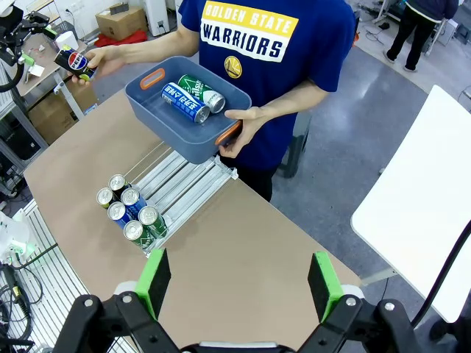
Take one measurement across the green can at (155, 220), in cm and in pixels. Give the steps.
True size ≈ 5.0 cm
Edge pixels: (146, 228), (161, 215)
Apparent size = √((161 − 146)² + (228 − 215)²) = 20 px
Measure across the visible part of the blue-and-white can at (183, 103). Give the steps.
True size ≈ 4.5 cm
Edge pixels: (179, 110), (190, 95)
Apparent size = √((190 − 179)² + (110 − 95)²) = 19 px
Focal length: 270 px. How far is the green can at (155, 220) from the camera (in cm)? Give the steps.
Distance from the camera = focal length × true size ÷ apparent size = 270 × 5.0 ÷ 20 = 67.5 cm
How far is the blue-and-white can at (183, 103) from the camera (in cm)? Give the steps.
Distance from the camera = focal length × true size ÷ apparent size = 270 × 4.5 ÷ 19 = 63.9 cm
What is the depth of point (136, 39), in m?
2.570
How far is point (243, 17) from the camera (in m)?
0.534
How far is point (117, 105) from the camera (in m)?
1.010
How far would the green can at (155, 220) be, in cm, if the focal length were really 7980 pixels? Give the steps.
Distance from the camera = focal length × true size ÷ apparent size = 7980 × 5.0 ÷ 20 = 1995.0 cm
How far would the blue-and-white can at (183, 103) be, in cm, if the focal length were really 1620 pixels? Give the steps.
Distance from the camera = focal length × true size ÷ apparent size = 1620 × 4.5 ÷ 19 = 383.7 cm
